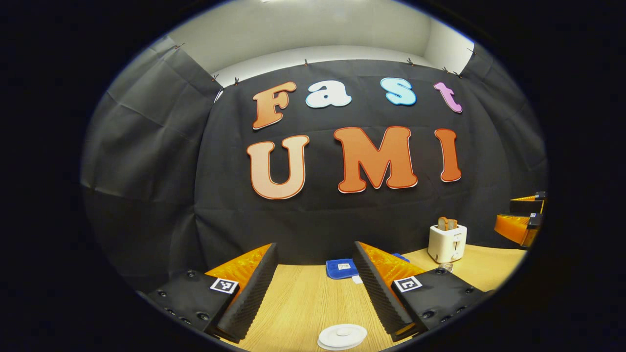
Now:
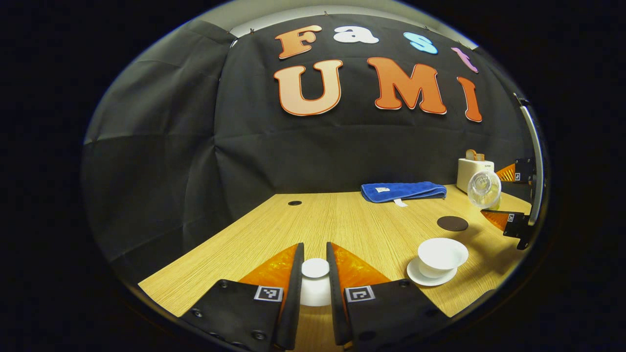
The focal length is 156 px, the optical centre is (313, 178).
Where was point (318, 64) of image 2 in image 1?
[285, 141]
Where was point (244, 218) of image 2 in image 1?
hidden
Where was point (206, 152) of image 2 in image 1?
[187, 218]
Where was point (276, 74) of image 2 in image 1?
[248, 149]
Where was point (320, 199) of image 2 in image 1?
[285, 272]
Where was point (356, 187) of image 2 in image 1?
[322, 261]
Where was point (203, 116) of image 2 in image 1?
[185, 185]
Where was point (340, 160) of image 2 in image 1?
[304, 239]
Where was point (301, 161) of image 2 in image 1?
[269, 238]
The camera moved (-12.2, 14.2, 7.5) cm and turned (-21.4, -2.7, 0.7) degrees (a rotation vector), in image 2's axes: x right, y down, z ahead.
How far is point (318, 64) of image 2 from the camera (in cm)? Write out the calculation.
Same point in image 1: (285, 141)
Lens distortion: too large to triangulate
Estimated depth ≈ 53.5 cm
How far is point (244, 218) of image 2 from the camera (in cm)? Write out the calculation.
Same point in image 1: hidden, so can't triangulate
Estimated depth ≈ 46.0 cm
